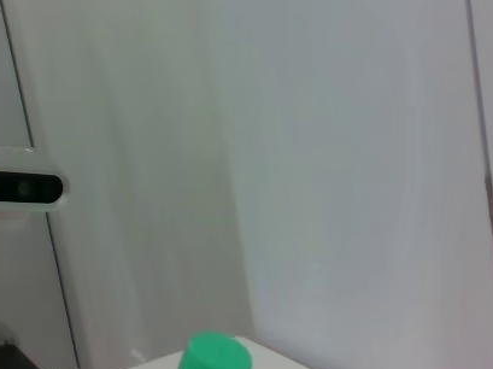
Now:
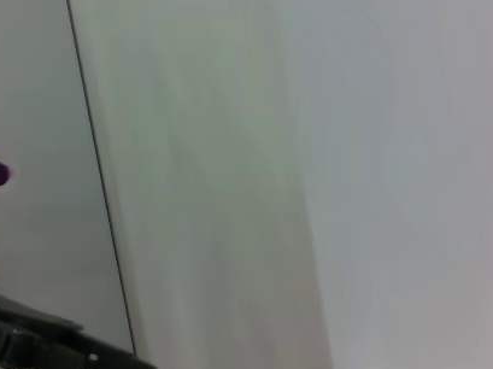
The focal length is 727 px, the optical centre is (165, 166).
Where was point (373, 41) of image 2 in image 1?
[284, 10]
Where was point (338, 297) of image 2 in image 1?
[256, 250]
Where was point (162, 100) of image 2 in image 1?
[91, 69]
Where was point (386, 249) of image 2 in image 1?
[298, 202]
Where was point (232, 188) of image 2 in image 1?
[160, 154]
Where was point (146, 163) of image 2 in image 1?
[76, 131]
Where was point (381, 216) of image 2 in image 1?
[293, 173]
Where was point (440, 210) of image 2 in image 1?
[344, 165]
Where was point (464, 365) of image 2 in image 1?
[365, 304]
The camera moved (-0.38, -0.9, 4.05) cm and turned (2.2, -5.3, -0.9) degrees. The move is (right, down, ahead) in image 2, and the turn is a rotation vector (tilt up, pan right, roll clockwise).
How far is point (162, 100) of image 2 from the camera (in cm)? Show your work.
In image 1: (91, 69)
Lens distortion: small
Corrected for the turn = (91, 69) rotated by (-2.2, 5.3, 0.9) degrees = (160, 97)
Shift in y = 97 - 100 = -3 px, too small to triangulate
Depth ≈ 150.5 cm
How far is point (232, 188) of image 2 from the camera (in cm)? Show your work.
In image 1: (160, 154)
Lens distortion: small
Corrected for the turn = (160, 154) rotated by (-2.2, 5.3, 0.9) degrees = (227, 182)
Shift in y = 182 - 188 = -6 px, too small to triangulate
Depth ≈ 130.7 cm
